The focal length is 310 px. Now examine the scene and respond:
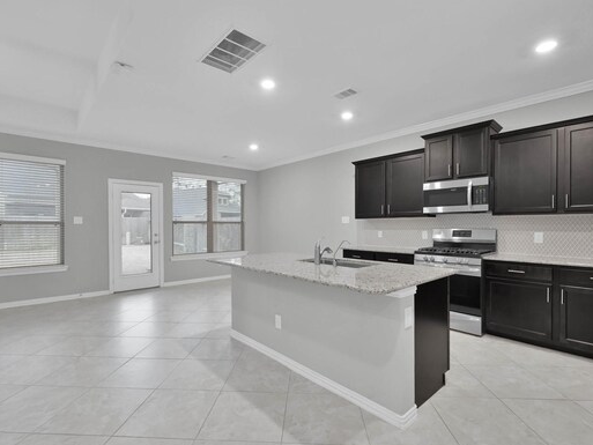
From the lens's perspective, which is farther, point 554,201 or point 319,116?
point 319,116

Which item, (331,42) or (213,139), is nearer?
(331,42)

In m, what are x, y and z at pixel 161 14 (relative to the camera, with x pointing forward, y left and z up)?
(2.20, 0.96, 1.47)

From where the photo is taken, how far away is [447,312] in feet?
7.97

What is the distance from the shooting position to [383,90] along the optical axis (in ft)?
11.2

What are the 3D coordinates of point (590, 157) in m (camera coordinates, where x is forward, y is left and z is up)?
(2.96, -2.77, 0.61)

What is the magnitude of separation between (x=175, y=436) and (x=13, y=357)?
2.21 meters

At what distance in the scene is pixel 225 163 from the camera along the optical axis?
702 centimetres

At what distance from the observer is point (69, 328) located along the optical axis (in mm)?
3647

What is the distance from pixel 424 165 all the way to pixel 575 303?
6.98 ft

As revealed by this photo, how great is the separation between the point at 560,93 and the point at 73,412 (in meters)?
5.29

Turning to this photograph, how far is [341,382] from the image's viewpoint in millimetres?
2233

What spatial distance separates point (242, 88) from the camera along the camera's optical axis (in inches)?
131

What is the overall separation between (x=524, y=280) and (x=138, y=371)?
12.3 feet

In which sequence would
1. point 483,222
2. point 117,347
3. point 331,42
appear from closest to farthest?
point 331,42 < point 117,347 < point 483,222

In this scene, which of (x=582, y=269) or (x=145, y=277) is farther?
(x=145, y=277)

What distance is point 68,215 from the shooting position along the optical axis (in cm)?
502

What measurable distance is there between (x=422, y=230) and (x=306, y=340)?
2799mm

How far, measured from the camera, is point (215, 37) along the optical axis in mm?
2447

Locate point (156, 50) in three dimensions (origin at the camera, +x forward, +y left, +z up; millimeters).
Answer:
(2606, 1178, 1445)

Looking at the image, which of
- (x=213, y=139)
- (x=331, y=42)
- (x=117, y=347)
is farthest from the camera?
(x=213, y=139)

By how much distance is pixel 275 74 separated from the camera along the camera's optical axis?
9.95 ft

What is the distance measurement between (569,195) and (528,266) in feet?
2.59
